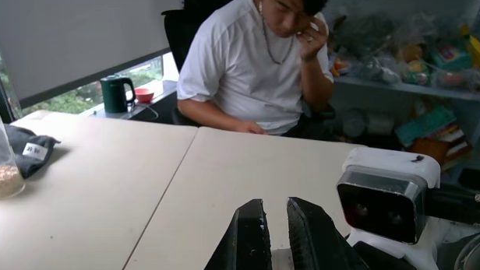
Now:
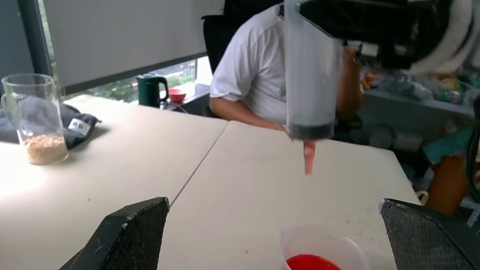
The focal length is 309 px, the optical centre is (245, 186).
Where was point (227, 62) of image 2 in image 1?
[191, 62]
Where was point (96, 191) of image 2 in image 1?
[58, 226]
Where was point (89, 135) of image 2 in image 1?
[47, 159]
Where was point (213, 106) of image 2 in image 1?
[182, 109]
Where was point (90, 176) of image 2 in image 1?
[51, 208]
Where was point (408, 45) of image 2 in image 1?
moved
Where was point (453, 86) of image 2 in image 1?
[420, 68]
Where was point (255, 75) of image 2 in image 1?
[223, 74]
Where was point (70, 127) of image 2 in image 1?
[24, 154]
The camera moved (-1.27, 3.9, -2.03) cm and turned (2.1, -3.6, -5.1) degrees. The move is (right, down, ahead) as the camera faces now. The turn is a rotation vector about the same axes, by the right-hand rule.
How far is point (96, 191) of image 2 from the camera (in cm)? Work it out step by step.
Same point in image 1: (58, 226)
Lens distortion: small
Corrected for the turn = (58, 226) rotated by (-2.1, 3.6, 5.1) degrees = (80, 220)
Parallax in y = 220 - 191 = 29 px
Pixels from centre = 220 - 186 = 34 px
Depth = (focal length * move down - pixels from centre * move ahead) / parallax = (309 * 3.9 - 34 * (-2.03)) / 29 = (1205.1 - (-69.02)) / 29 = 1274.12 / 29 = 43.9 cm
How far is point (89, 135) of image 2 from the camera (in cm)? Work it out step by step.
Same point in image 1: (47, 159)
Lens distortion: small
Corrected for the turn = (47, 159) rotated by (-2.1, 3.6, 5.1) degrees = (76, 155)
Parallax in y = 155 - 135 = 20 px
Pixels from centre = 155 - 186 = -31 px
Depth = (focal length * move down - pixels from centre * move ahead) / parallax = (309 * 3.9 - (-31) * (-2.03)) / 20 = (1205.1 - 62.93) / 20 = 1142.17 / 20 = 57.1 cm
